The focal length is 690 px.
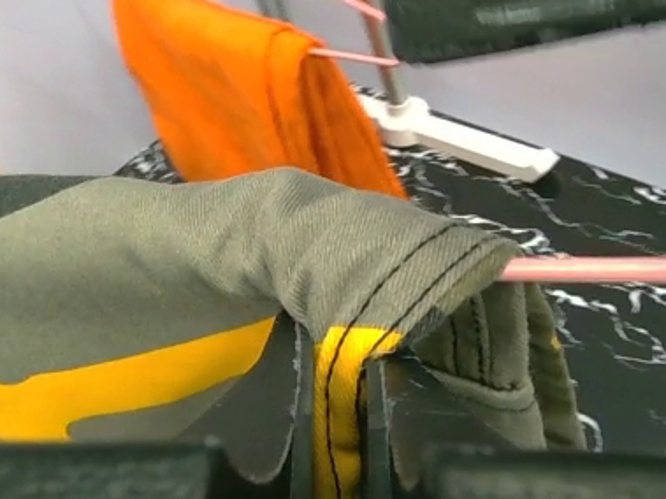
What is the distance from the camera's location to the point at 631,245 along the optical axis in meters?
0.59

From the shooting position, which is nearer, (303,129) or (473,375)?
(473,375)

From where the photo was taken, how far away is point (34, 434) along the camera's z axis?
0.19 metres

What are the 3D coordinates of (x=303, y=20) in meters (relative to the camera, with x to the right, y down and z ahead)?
(-0.039, -0.303, 0.901)

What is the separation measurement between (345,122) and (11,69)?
432 mm

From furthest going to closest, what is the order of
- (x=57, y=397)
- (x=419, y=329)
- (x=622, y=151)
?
(x=622, y=151), (x=57, y=397), (x=419, y=329)

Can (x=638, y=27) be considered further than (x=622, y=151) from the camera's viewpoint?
No

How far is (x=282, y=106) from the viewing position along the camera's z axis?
0.49m

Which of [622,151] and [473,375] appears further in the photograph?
[622,151]

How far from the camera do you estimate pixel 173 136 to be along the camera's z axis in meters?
0.72

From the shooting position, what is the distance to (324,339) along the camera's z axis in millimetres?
118

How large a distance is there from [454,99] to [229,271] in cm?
68.3

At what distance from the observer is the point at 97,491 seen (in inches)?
1.35

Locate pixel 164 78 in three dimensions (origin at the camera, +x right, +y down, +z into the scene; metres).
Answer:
(-0.156, -0.159, 0.638)

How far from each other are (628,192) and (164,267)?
578 mm

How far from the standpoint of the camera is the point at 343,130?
1.720ft

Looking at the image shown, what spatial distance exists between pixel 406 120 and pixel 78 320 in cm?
61.7

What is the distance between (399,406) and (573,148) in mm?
665

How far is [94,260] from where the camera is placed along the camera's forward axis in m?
0.16

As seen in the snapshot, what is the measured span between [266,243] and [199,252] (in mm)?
17

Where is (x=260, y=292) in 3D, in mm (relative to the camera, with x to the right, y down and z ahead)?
(-14, 9, 139)

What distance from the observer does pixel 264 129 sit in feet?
1.72

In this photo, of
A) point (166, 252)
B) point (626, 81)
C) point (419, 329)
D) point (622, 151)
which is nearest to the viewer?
point (419, 329)
